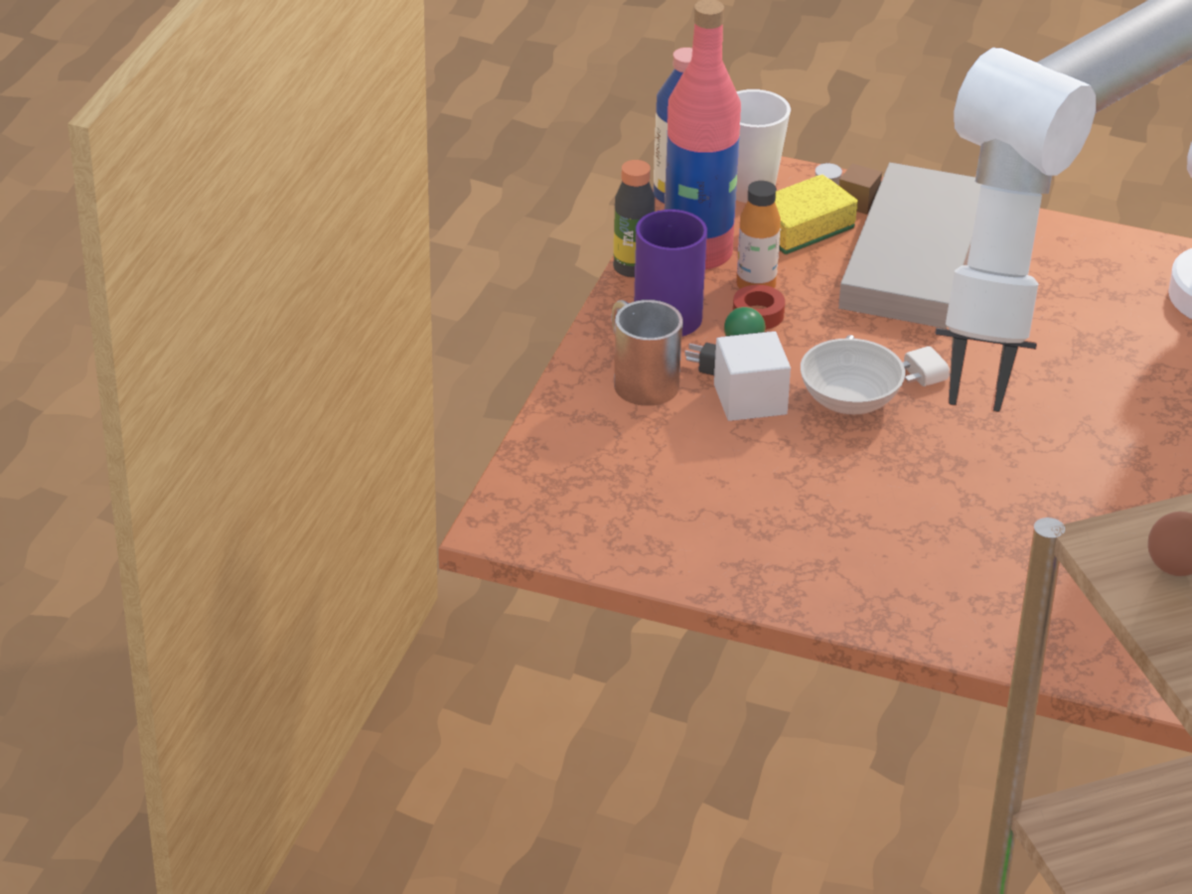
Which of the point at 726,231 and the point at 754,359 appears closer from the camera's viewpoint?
the point at 754,359

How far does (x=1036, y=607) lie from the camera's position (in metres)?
1.965

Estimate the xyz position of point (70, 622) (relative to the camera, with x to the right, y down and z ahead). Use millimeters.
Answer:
(-703, 234, 3835)

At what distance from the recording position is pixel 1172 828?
208.5 cm

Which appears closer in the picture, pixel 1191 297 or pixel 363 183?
pixel 1191 297

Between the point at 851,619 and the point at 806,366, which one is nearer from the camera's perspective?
the point at 851,619

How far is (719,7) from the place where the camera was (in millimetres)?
2920

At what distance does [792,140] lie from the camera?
15.704 ft

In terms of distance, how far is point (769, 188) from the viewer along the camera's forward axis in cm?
298.8

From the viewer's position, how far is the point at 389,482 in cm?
357.7

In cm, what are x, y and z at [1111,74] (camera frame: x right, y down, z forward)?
(47.0, -34.0, 262.1)

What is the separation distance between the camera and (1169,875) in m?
2.050

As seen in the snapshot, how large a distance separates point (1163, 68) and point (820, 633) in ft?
2.012

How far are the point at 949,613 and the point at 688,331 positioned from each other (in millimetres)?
486

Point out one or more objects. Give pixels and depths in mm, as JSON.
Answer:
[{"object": "box", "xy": [912, 245], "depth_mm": 3063}, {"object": "sponge", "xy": [814, 213], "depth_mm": 3101}]

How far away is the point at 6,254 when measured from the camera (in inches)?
176.85

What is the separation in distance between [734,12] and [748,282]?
7.077 ft

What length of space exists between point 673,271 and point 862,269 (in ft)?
0.734
